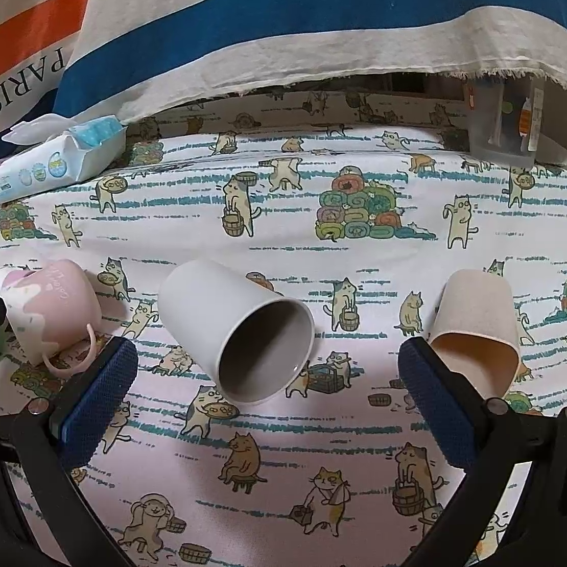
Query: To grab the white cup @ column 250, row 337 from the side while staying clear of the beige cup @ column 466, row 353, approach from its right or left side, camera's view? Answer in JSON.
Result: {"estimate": "left"}
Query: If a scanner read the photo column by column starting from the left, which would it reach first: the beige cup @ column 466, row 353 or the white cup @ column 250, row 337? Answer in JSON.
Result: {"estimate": "the white cup"}
